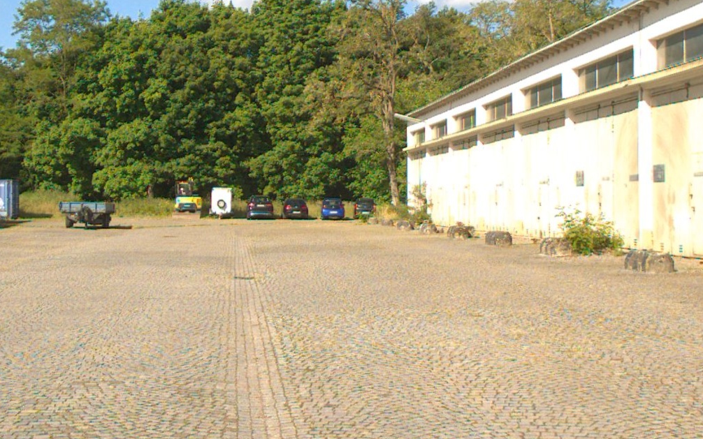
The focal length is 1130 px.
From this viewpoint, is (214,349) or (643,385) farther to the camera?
(214,349)

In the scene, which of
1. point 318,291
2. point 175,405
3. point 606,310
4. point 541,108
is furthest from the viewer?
point 541,108

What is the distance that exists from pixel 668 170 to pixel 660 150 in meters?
0.66

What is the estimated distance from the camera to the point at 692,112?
24.9 metres

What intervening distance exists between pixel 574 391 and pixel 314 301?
892 centimetres

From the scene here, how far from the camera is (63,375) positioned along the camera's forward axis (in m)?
10.0

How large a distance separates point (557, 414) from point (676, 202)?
18.9 meters

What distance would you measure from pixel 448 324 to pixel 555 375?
13.7 ft

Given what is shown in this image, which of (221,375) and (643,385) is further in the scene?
(221,375)

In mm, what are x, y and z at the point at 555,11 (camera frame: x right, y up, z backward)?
(12345, 12048, -69183)

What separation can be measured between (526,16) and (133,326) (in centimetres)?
5851

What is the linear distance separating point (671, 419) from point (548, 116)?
28868mm

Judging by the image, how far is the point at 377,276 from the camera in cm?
2286

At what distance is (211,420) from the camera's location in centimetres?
807

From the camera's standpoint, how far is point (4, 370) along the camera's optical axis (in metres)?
10.4

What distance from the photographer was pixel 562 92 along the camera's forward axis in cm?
3376

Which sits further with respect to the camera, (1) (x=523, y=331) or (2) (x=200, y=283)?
(2) (x=200, y=283)

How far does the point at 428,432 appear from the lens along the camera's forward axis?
24.9 feet

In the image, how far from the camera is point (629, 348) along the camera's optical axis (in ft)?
36.7

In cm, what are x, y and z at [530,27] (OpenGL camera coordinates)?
(1078, 1108, -6907)

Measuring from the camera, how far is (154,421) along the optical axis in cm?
794

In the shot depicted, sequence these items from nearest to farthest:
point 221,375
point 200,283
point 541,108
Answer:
1. point 221,375
2. point 200,283
3. point 541,108

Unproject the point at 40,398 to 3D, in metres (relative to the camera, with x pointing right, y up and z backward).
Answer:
(-2.45, -1.34, -8.77)
